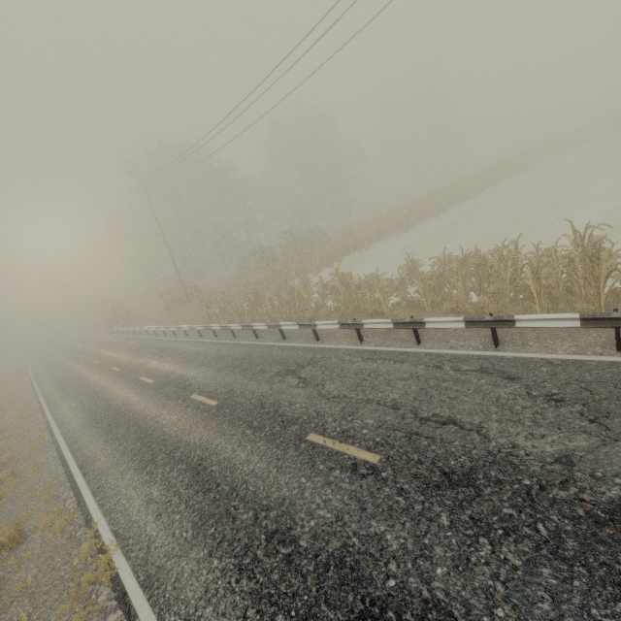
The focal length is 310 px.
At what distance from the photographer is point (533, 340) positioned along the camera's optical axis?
7.21 metres

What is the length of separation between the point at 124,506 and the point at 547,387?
9.05m

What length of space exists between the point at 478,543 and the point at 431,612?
939 millimetres

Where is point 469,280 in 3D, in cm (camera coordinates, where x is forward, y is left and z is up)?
(1039, -531, 99)

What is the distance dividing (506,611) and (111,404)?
47.9 feet

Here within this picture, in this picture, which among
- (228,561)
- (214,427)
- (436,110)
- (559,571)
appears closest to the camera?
(559,571)

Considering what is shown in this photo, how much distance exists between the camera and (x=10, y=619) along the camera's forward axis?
5.61m

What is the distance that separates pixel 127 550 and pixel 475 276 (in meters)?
11.9

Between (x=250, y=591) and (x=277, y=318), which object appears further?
(x=277, y=318)

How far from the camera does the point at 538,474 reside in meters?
4.20

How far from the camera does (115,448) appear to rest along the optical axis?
9.52 m

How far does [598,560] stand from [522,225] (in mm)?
18899

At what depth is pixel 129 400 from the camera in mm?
12797

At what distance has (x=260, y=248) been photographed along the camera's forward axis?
3019cm

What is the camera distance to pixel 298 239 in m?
32.3

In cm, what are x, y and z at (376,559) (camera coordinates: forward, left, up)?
(402, -86, -322)

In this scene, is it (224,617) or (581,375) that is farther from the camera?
(581,375)

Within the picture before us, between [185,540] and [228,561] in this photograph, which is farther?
[185,540]

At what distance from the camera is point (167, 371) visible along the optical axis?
568 inches

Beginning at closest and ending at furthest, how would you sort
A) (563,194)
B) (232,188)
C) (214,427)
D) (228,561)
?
(228,561), (214,427), (563,194), (232,188)

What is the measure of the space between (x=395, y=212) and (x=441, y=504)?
26284 mm
